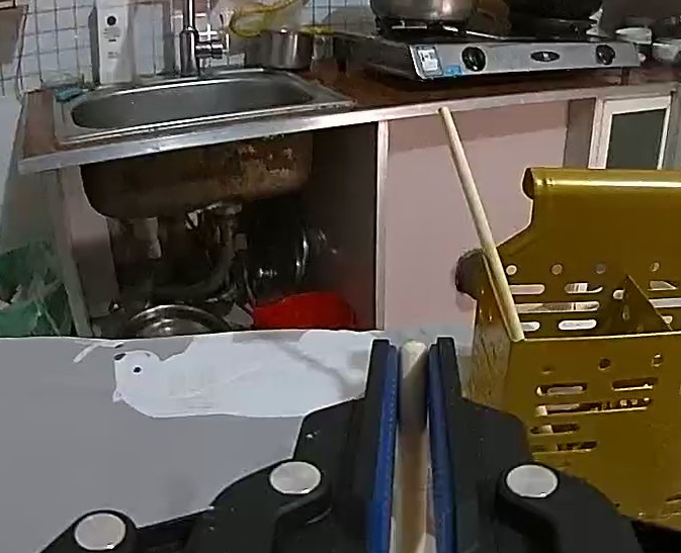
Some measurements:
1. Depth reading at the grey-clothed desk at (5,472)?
approx. 30.9 centimetres
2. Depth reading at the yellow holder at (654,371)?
approx. 21.7 centimetres
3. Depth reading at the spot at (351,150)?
approx. 117.2 centimetres
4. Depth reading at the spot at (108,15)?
approx. 122.9 centimetres
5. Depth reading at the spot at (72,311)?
approx. 109.4 centimetres
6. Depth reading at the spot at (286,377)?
approx. 39.5 centimetres
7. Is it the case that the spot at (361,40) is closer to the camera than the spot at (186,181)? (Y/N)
N
